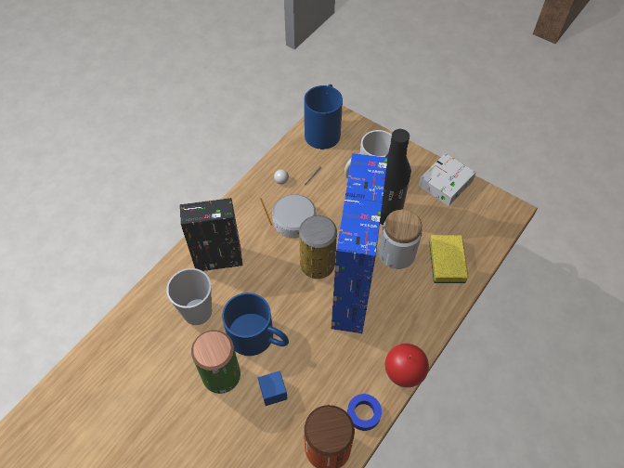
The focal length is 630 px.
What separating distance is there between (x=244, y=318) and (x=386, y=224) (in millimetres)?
305

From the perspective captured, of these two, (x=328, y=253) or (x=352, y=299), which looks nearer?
(x=352, y=299)

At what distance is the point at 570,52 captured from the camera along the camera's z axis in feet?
8.699

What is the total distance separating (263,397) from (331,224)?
0.315 metres

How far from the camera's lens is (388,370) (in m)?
1.033

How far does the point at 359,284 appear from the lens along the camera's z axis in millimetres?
960

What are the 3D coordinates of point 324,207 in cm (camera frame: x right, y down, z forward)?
(2.5, -5.3, 125.8)

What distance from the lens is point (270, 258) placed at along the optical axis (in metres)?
1.195

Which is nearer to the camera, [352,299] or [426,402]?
[352,299]

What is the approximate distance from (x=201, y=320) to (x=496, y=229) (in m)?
0.591

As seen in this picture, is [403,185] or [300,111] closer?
[403,185]

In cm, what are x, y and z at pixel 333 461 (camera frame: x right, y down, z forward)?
(3.2, 33.5, 92.7)

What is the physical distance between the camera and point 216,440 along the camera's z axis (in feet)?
3.325

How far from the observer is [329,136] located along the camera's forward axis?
1306 mm

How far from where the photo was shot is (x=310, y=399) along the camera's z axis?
3.445ft

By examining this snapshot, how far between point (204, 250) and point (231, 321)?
0.448ft

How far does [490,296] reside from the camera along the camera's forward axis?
2046 mm
